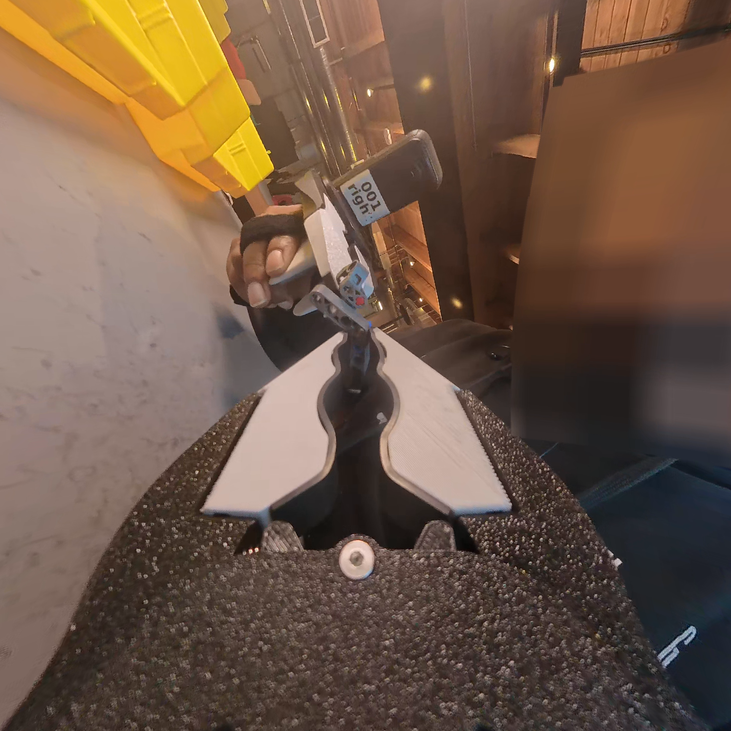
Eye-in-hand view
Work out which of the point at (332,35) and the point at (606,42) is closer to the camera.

the point at (606,42)

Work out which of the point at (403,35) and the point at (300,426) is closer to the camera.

the point at (300,426)

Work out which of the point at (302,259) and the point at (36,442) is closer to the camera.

the point at (36,442)

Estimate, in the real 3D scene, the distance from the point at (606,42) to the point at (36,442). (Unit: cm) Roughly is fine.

367 cm

